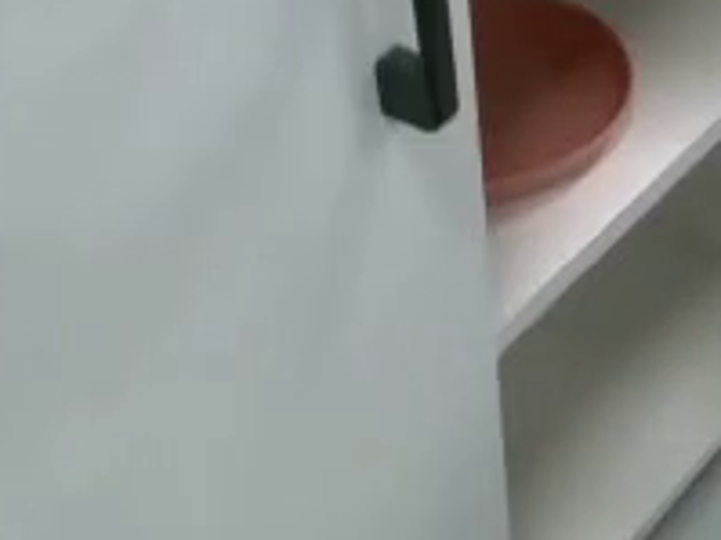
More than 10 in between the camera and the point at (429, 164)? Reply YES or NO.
YES
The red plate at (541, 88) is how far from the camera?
That's 23.6 in.
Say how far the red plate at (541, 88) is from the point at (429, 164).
It comes to 9.0 in.
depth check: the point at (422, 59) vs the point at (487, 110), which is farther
My answer is the point at (487, 110).
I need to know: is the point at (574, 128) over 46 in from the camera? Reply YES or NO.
NO
